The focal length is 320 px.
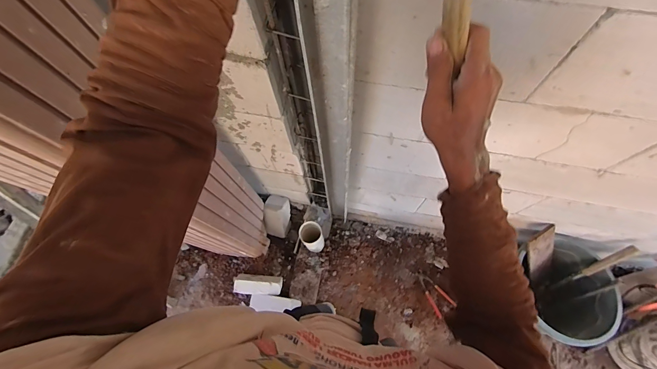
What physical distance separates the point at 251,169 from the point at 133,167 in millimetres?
1017

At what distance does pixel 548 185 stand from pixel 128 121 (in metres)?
0.980

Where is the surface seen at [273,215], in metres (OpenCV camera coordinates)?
(-0.255, 0.147, 1.476)

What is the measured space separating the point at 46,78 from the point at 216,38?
288 mm

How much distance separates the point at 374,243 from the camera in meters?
1.550

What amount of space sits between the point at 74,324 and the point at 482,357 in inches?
13.34

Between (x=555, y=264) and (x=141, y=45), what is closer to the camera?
(x=141, y=45)

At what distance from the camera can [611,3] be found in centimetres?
37.3

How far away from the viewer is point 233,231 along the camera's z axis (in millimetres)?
1058

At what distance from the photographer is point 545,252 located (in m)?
1.208

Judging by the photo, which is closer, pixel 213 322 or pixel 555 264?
pixel 213 322

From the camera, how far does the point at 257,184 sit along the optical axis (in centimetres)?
140.4

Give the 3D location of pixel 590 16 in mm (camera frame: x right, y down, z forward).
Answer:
(326, -210, 395)

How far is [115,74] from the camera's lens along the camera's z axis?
9.23 inches

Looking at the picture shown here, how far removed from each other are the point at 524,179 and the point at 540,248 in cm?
47.7

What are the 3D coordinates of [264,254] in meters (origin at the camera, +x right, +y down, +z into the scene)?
(-0.305, 0.330, 1.504)

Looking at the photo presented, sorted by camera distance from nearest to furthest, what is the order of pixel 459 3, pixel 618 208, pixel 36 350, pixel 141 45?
pixel 36 350 → pixel 141 45 → pixel 459 3 → pixel 618 208

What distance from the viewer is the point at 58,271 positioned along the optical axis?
0.201 meters

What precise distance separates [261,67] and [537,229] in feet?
3.708

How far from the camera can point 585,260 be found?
48.01 inches

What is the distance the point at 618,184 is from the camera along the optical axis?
30.08 inches

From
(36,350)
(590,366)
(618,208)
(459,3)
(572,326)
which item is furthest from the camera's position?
(590,366)

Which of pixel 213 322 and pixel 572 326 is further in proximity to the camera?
pixel 572 326
